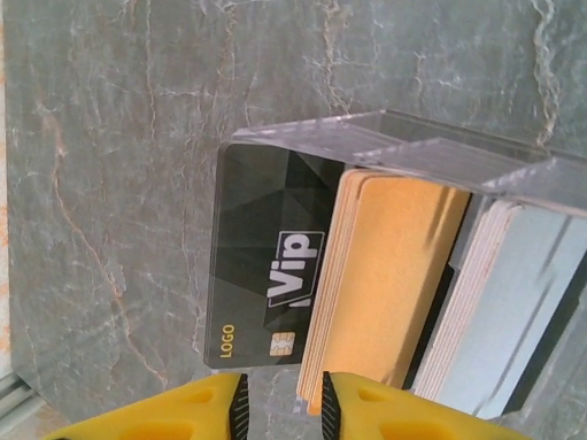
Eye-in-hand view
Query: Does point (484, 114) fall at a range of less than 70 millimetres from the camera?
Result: Nope.
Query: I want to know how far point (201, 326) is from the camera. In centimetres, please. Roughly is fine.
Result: 26 centimetres.
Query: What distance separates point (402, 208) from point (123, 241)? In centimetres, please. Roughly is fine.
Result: 20 centimetres.
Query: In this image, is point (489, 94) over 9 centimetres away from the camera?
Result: Yep.
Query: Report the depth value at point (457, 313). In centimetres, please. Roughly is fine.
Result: 13 centimetres.
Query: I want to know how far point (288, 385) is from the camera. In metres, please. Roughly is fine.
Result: 0.24 metres.
